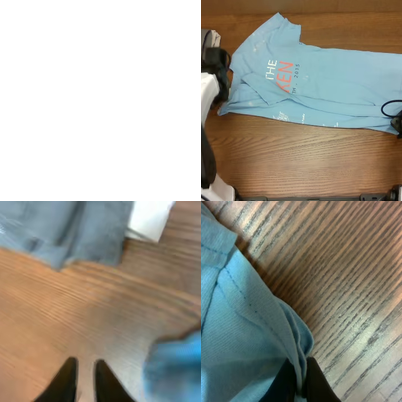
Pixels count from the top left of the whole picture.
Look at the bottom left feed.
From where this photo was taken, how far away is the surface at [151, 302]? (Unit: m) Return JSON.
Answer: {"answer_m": 0.164}
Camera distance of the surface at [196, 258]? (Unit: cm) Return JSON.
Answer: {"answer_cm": 14.4}
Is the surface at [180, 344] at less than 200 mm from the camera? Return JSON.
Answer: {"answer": true}
